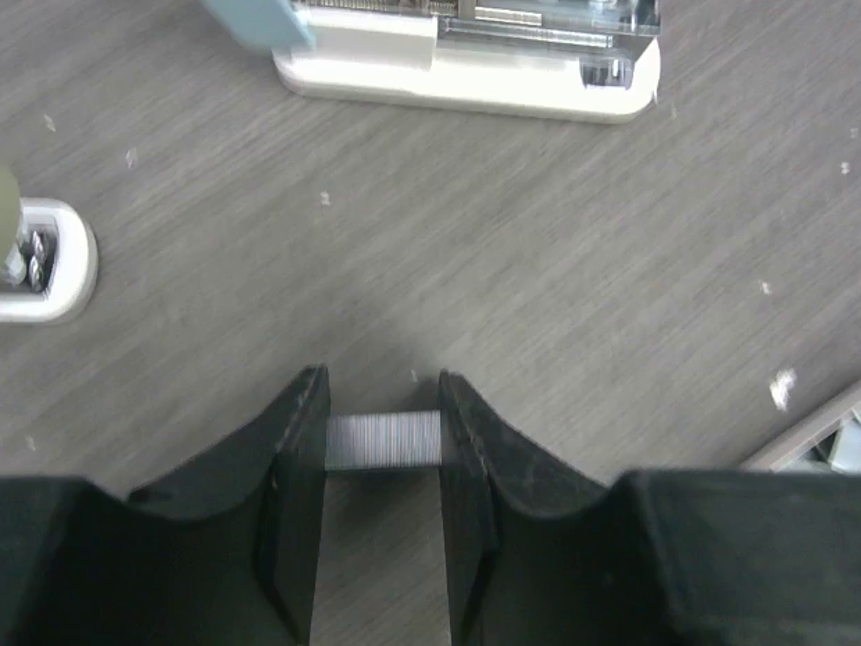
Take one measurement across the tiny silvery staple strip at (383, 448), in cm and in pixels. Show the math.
True size ~ 1.3 cm
Opposite edges: (383, 414), (384, 468)
Size in the image = sqrt((384 - 383)**2 + (468 - 414)**2) = 54 px
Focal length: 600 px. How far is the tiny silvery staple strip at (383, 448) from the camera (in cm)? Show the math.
Depth = focal length * true size / size in the image = 600 * 1.3 / 54 = 14.4 cm
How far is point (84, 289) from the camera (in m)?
0.150
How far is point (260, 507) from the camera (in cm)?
7.9
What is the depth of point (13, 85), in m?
0.165
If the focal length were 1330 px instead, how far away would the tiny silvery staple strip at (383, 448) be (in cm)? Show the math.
Depth = focal length * true size / size in the image = 1330 * 1.3 / 54 = 32.0 cm
